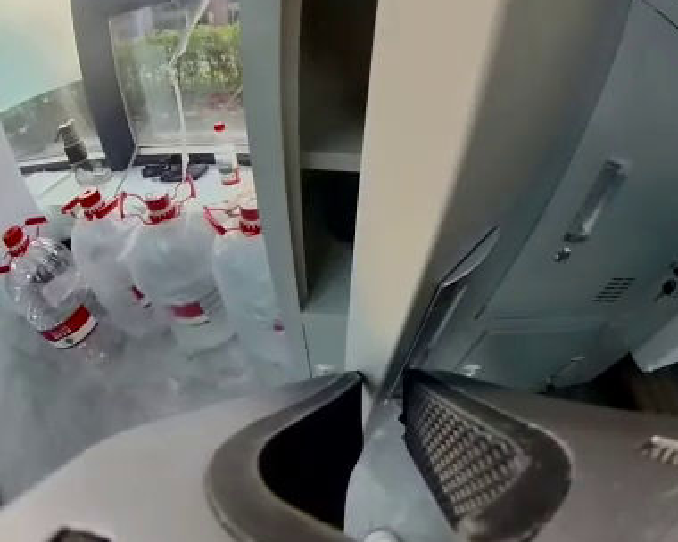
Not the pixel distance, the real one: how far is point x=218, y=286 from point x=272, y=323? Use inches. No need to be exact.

7 in

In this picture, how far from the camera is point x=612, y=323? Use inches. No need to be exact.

15 in

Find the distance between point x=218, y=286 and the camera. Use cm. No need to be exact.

68 cm

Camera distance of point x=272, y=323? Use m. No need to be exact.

0.69 m

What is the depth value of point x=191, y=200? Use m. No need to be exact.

0.63 m

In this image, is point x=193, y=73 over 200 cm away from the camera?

no

